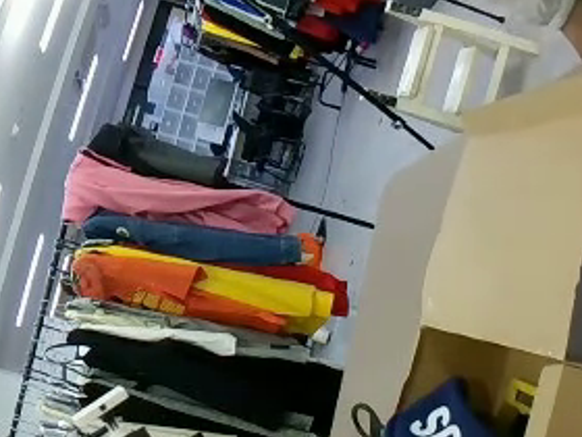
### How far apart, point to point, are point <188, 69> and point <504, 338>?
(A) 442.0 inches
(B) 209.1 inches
B

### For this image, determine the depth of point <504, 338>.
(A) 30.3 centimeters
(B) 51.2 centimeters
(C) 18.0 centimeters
B

